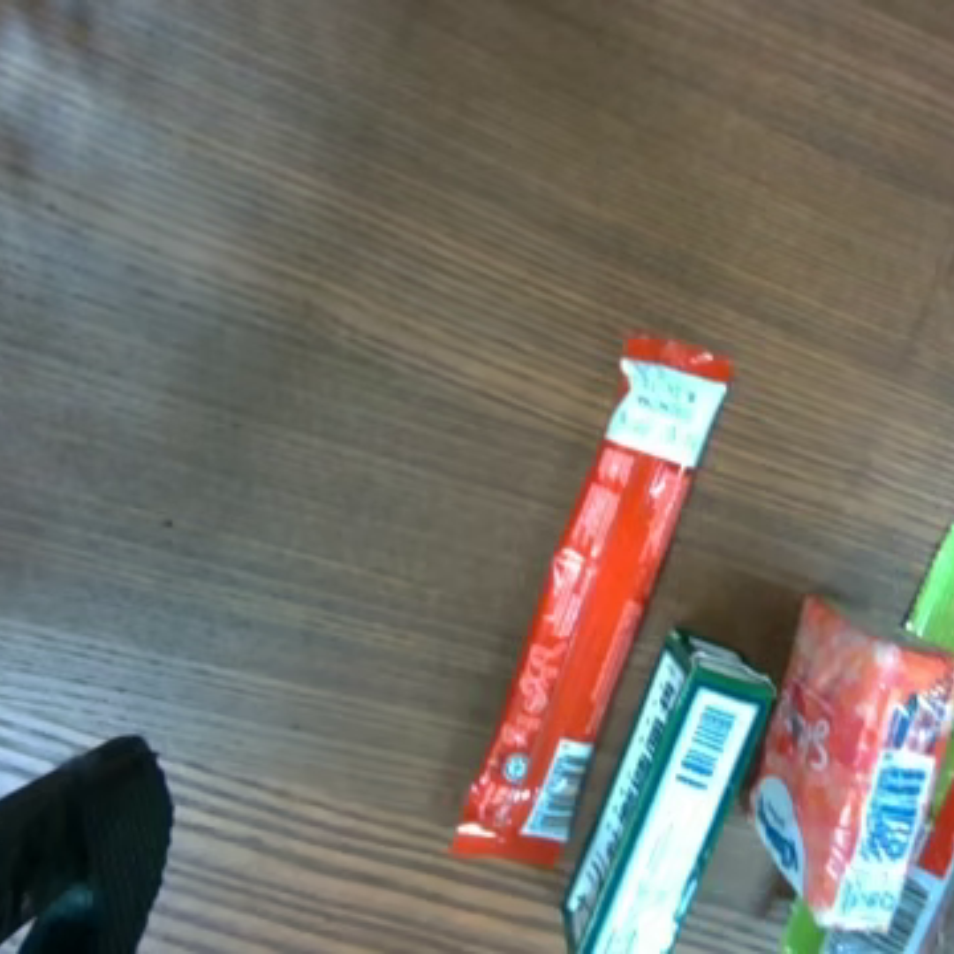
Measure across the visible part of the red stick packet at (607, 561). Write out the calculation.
Real size ≈ 15.4 cm
Edges: (504, 857), (684, 344)
Apparent size = sqrt((684 - 504)^2 + (857 - 344)^2) = 544 px
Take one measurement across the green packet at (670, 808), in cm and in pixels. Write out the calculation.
Real size ≈ 3.1 cm
Edges: (613, 785), (718, 828)
Apparent size = sqrt((718 - 613)^2 + (828 - 785)^2) = 113 px
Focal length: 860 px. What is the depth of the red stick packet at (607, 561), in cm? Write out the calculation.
Depth = focal length * real size / apparent size = 860 * 15.4 / 544 = 24.3 cm
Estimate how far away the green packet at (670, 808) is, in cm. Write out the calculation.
Depth = focal length * real size / apparent size = 860 * 3.1 / 113 = 23.6 cm
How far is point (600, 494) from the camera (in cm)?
23.5
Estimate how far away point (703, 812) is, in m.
0.226
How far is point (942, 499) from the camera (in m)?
0.265
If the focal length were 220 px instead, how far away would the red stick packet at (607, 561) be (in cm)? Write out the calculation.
Depth = focal length * real size / apparent size = 220 * 15.4 / 544 = 6.2 cm
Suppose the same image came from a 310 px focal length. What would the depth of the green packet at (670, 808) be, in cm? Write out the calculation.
Depth = focal length * real size / apparent size = 310 * 3.1 / 113 = 8.5 cm
